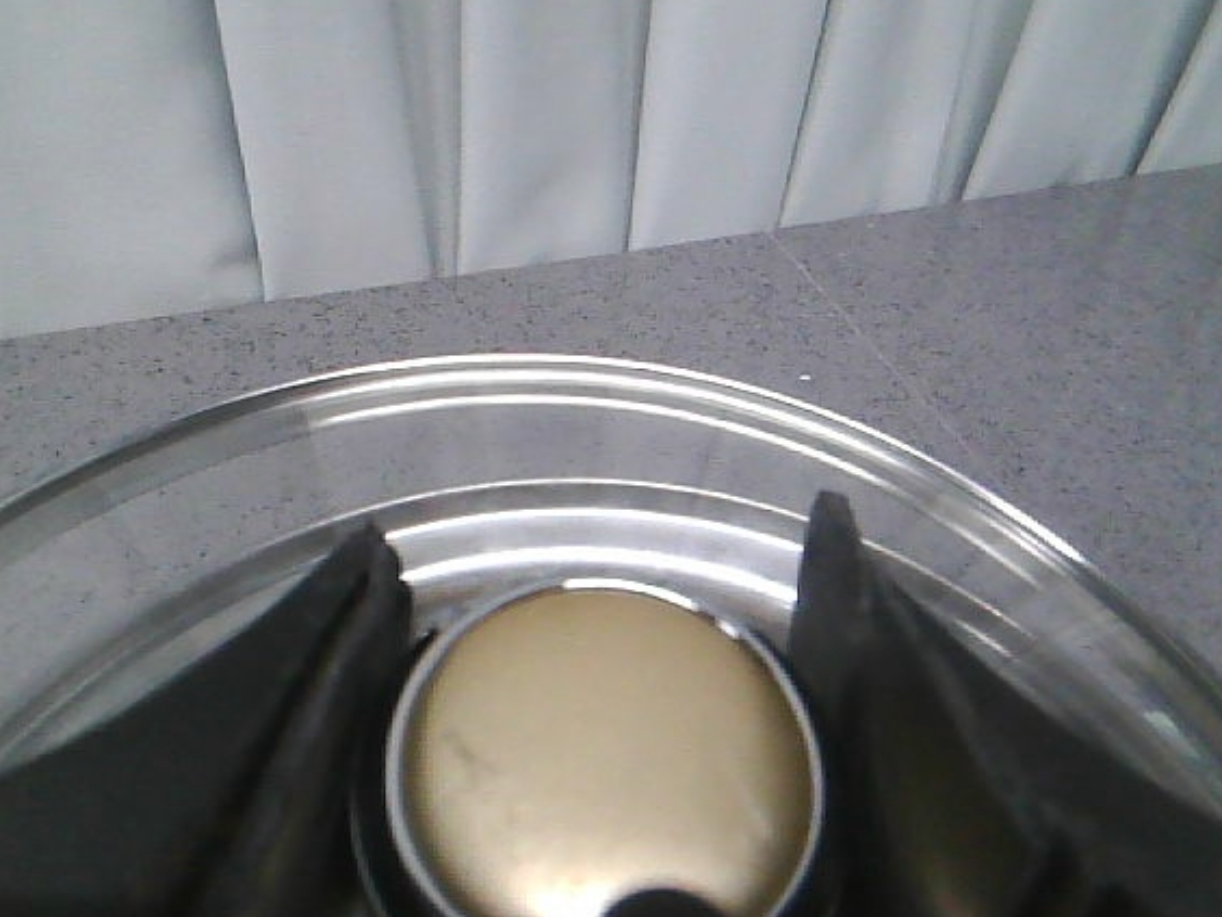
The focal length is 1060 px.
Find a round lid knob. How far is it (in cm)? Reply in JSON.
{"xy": [601, 744], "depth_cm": 9.4}
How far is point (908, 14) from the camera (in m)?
0.552
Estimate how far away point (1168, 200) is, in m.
0.674
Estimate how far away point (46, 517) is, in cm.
16.4
